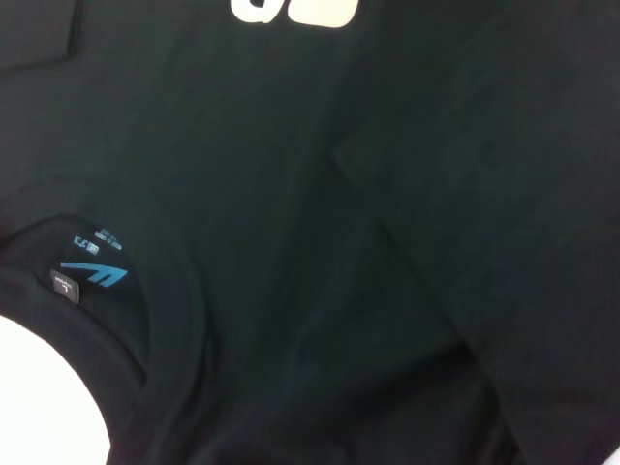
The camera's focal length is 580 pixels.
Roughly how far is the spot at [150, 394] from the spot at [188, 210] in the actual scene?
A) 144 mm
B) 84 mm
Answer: B
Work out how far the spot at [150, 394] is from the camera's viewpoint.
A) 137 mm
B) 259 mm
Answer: B
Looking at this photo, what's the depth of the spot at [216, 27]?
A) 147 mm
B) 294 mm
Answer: B
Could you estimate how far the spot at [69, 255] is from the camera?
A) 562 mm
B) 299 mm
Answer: B
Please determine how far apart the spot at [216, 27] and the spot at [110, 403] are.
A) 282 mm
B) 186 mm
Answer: B
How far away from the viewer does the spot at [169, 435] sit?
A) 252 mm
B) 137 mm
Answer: A
